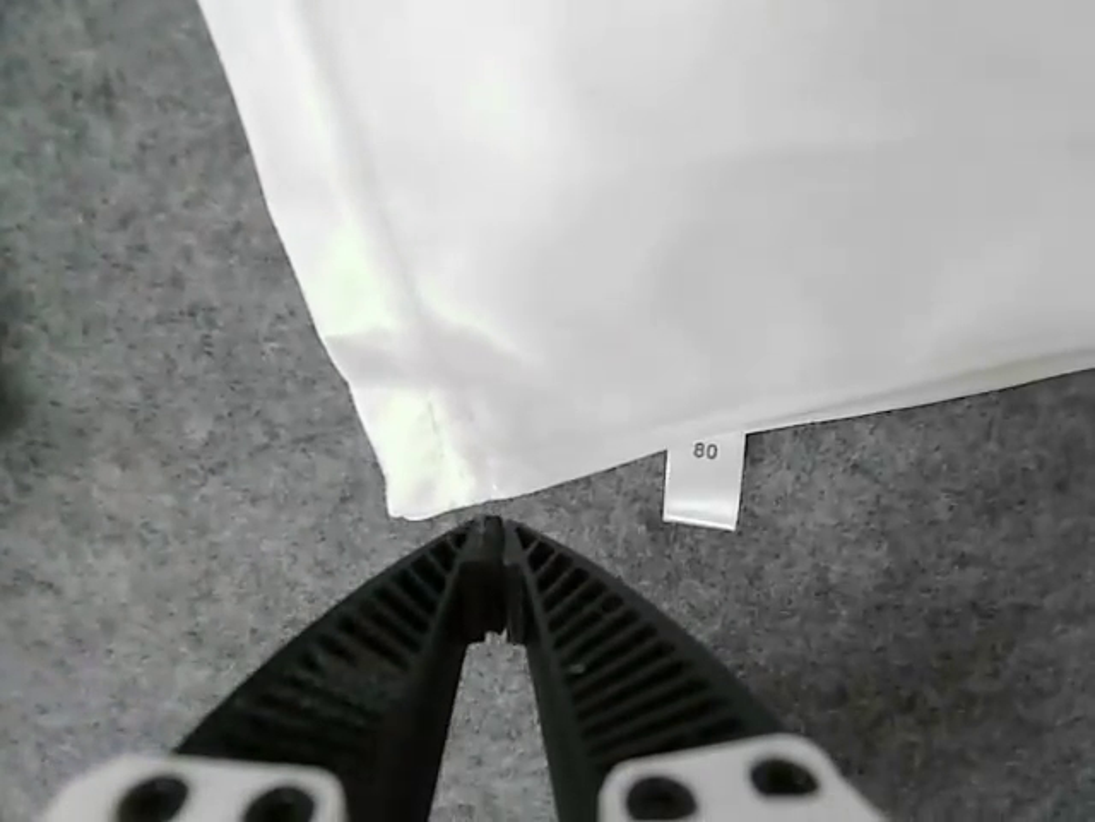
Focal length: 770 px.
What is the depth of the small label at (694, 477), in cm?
15.0
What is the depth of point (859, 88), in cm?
13.2
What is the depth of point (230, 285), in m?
0.15
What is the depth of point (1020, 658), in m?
0.17
